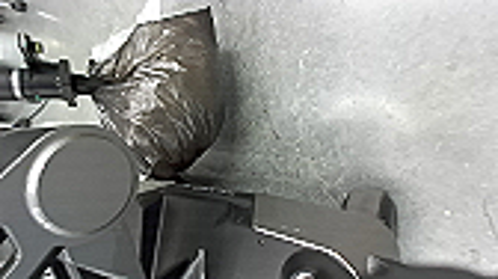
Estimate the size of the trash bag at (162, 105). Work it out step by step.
Physical size ≈ 29.2 cm
Edges: (145, 26), (177, 171)
Size in pixels = √((177 - 145)² + (171 - 26)²) = 148 px
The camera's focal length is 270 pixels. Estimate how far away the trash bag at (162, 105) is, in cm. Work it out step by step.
Depth = focal length × physical size / size in pixels = 270 × 29.2 / 148 = 53.3 cm
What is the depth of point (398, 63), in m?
0.496
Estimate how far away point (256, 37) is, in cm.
65.9
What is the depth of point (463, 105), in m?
0.445
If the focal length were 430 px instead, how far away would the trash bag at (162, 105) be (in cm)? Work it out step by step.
Depth = focal length × physical size / size in pixels = 430 × 29.2 / 148 = 84.8 cm
